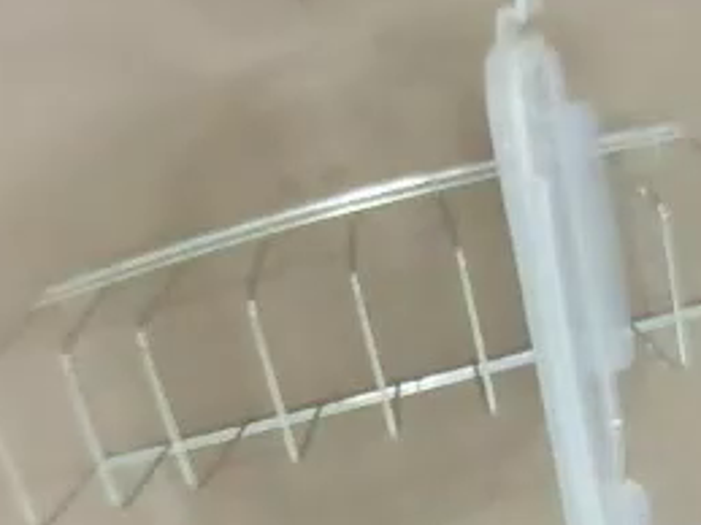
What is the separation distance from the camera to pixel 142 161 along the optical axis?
1.431 feet

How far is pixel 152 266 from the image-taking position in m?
0.441

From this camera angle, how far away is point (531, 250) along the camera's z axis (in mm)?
283

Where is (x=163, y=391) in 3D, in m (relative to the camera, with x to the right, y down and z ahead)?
(-0.089, 0.059, 0.459)

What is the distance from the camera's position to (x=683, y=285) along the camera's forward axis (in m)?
0.440

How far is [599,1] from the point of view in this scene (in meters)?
0.413

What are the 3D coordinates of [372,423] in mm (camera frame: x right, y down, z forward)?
(10, 75, 459)

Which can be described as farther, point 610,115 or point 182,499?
point 182,499

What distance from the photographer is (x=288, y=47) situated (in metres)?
0.423

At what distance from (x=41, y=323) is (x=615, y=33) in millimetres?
292

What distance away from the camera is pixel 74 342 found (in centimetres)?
45.4

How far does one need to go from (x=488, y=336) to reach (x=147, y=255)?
0.160 metres

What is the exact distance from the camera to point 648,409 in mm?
453

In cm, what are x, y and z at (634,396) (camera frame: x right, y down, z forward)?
(13.5, 6.3, 45.2)

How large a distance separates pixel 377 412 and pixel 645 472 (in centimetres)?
13.6

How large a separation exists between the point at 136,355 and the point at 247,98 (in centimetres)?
12.9

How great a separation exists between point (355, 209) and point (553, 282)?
0.557 ft

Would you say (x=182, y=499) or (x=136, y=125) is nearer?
(x=136, y=125)

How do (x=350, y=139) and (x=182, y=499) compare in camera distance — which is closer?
(x=350, y=139)

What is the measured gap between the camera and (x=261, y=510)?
1.545 ft

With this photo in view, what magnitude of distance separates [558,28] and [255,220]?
15.7cm
